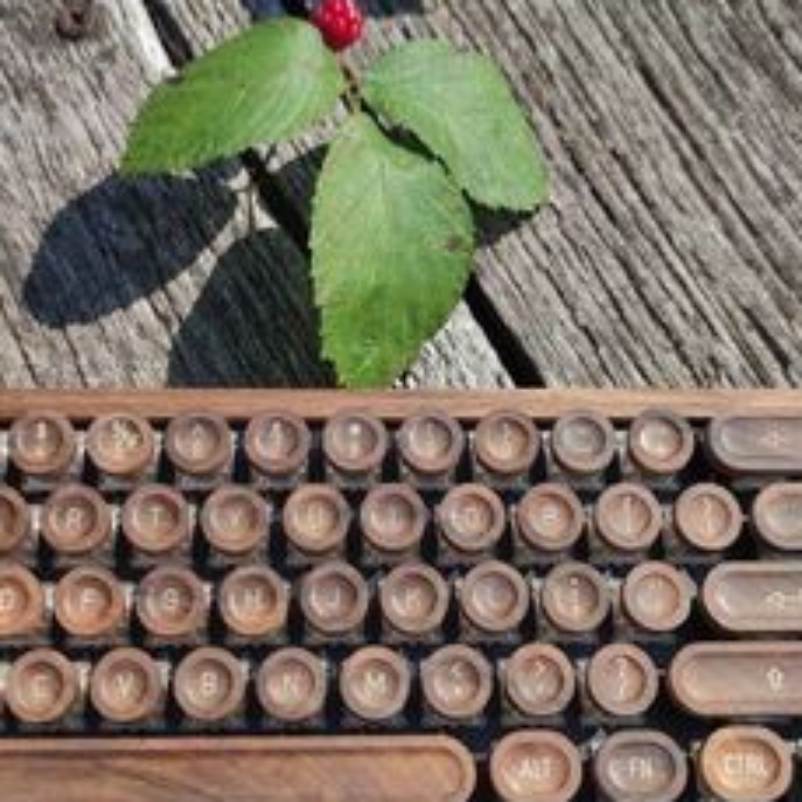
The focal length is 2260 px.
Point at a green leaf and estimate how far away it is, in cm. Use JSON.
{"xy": [383, 253], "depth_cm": 55.2}
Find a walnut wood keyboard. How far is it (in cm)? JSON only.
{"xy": [337, 635], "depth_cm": 51.1}
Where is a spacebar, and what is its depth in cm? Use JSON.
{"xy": [218, 779], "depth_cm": 49.9}
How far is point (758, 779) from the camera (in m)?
0.504
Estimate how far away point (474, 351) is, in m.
0.579
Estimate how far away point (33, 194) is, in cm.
58.8
